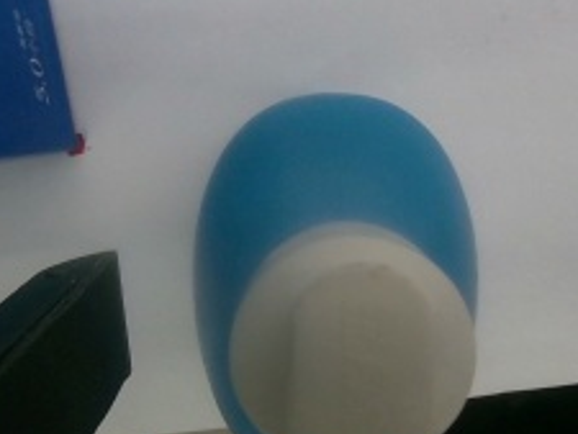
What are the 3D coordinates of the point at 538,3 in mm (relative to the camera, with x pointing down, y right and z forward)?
(-101, 119, 264)

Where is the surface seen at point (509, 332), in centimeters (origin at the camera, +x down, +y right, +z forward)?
(6.1, 11.7, 28.7)

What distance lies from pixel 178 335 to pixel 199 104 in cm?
11.5

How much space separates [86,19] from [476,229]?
211mm

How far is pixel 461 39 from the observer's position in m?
0.27

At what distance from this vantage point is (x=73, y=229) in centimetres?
27.5

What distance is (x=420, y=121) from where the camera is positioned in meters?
0.27

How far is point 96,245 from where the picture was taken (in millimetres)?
276

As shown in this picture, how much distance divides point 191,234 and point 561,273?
191 millimetres

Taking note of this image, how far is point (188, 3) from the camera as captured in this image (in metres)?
0.26

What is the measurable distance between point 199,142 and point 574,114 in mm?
184

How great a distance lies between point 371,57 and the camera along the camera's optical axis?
26.5 cm

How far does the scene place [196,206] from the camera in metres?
0.27

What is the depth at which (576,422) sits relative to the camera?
46.2 cm

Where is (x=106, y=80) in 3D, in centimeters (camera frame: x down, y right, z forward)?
(-6.3, -8.4, 26.4)

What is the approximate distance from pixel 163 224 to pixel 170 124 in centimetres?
4.8

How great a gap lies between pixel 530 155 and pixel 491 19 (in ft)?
0.22

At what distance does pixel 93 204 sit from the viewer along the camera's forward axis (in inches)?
10.75
